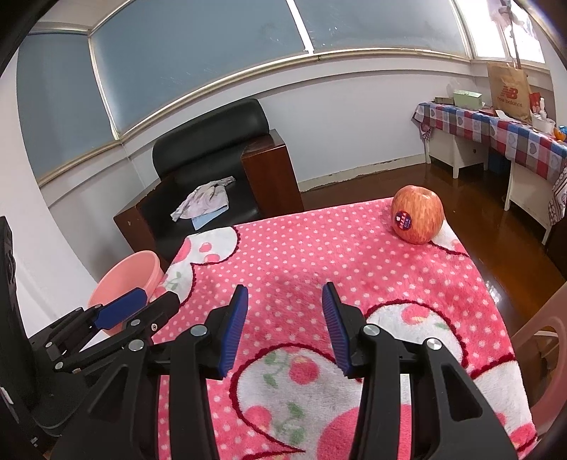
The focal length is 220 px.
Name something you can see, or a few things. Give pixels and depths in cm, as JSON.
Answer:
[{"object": "bin", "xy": [124, 280], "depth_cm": 43.8}, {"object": "apple", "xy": [417, 214], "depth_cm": 24.1}]

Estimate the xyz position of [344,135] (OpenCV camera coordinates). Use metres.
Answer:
(0.438, -0.717, 1.454)

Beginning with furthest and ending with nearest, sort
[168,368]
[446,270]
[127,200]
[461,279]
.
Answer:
[127,200] > [446,270] > [461,279] > [168,368]

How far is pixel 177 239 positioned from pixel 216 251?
1.974 ft

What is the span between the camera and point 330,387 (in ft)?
0.532

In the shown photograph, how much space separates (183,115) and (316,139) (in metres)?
0.978

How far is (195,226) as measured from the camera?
0.903 m

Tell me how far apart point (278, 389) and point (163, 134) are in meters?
1.672

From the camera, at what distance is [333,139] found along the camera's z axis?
146.9 cm

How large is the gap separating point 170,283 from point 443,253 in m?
0.443

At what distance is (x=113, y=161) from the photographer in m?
1.184

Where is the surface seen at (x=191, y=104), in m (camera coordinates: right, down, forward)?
(-0.636, -0.884, 1.210)

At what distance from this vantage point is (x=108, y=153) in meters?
1.120

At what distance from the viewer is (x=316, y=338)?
0.212 metres

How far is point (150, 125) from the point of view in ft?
4.088

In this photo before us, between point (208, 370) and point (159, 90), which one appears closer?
point (208, 370)

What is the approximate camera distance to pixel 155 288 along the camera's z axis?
0.346 meters

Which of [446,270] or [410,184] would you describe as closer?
[446,270]
